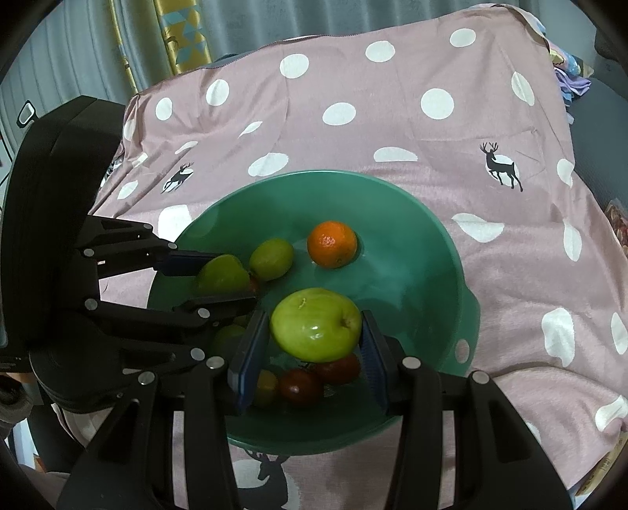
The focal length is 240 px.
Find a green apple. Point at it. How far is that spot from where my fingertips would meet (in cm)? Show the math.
Where the fingertips would meet: pixel (317, 322), depth ≈ 12.9 cm
Green apple: pixel (314, 325), depth ≈ 9.7 cm
Forward = object depth − fingertip depth = 9.7 − 12.9 = -3.2 cm
Right of the fingertips ≈ -0.1 cm
Down from the fingertips ≈ -0.8 cm
Total distance = √(forward² + right² + down²) = √((-3.2)² + (-0.1)² + (-0.8)²) = 3.3 cm
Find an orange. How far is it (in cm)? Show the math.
Position in the image: (332, 241)
Edges: (307, 244), (356, 244)
Size in pixels = 356 − 307 = 49 px
True size ≈ 4.4 cm
Distance from the camera = focal length × true size ÷ size in pixels = 240 × 4.4 ÷ 49 = 21.6 cm
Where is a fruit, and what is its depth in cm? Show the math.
Position in the image: (271, 259)
Edges: (255, 276), (288, 242)
Size in pixels = √((288 − 255)² + (276 − 242)²) = 47 px
True size ≈ 4.3 cm
Distance from the camera = focal length × true size ÷ size in pixels = 240 × 4.3 ÷ 47 = 22.0 cm
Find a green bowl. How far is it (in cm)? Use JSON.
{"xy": [404, 275], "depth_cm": 18.7}
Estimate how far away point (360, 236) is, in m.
0.215
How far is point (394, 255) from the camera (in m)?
0.195
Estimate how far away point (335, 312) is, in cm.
10.0
